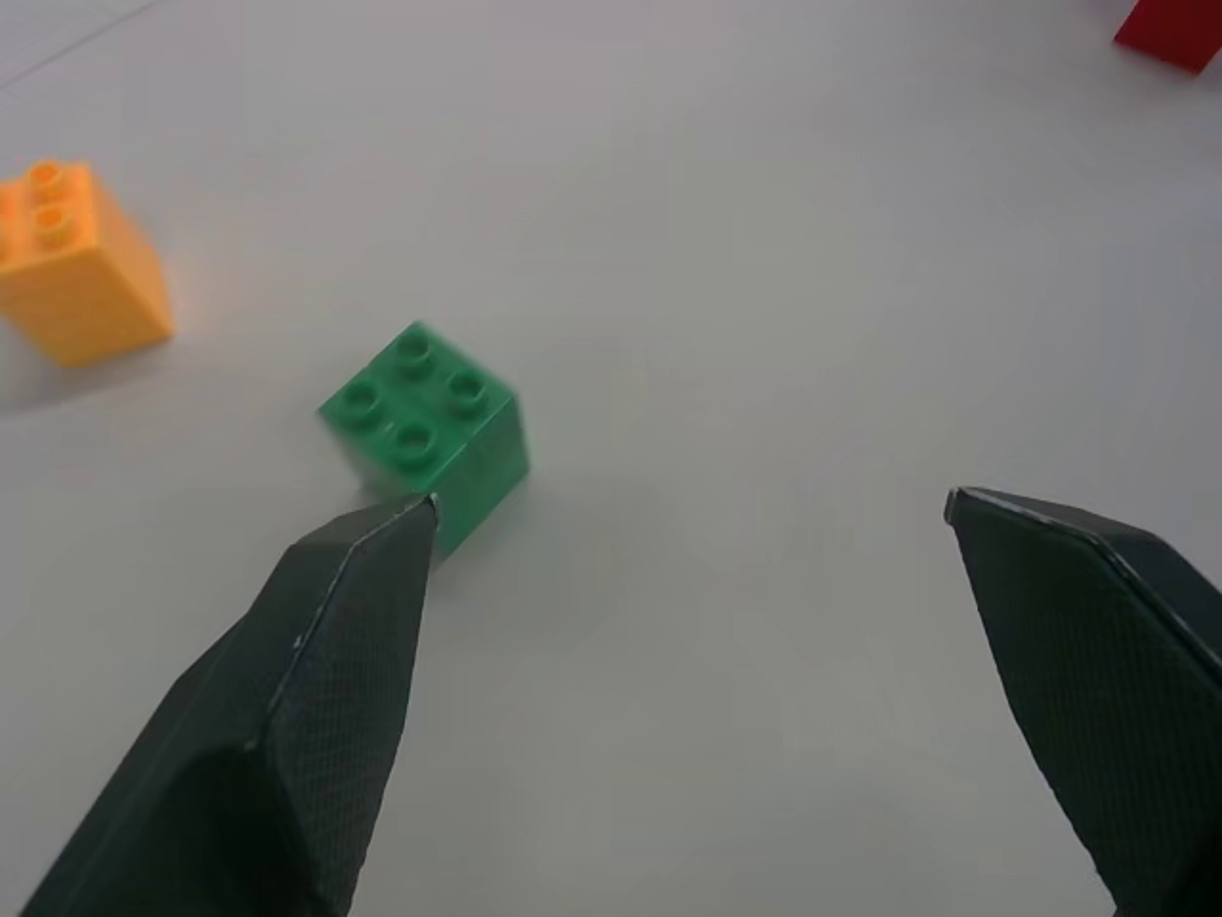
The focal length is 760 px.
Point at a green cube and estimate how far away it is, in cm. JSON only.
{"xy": [426, 421], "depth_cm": 15.3}
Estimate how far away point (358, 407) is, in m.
0.156
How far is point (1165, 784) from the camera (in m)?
0.063
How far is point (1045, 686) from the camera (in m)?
0.079
